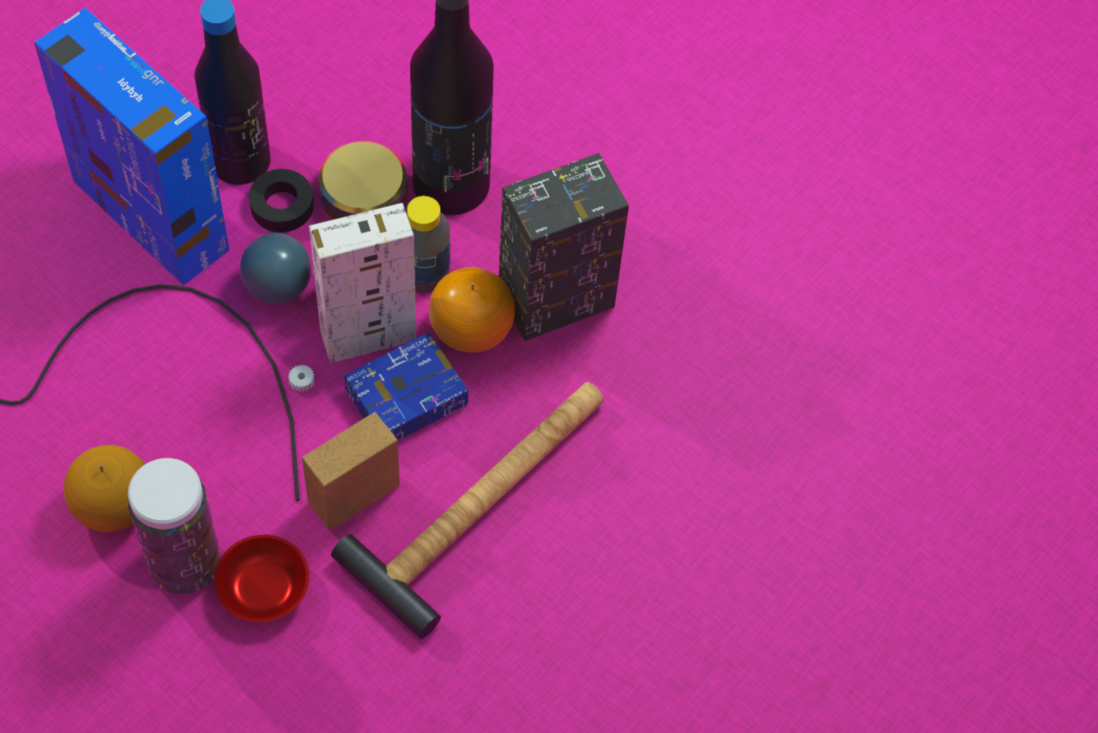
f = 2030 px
(1) Please tell me the depth of the box at (364, 281) as seen from the camera. No need to be exact.
Solution: 6 feet
(2) If you measured straight from the point at (893, 225) to the box at (364, 281) with a ruler, what would you get? No need to be exact.
Solution: 2 feet
(3) What's the straight distance from the point at (444, 142) over to the point at (177, 76)? No need to be exact.
Solution: 1 foot
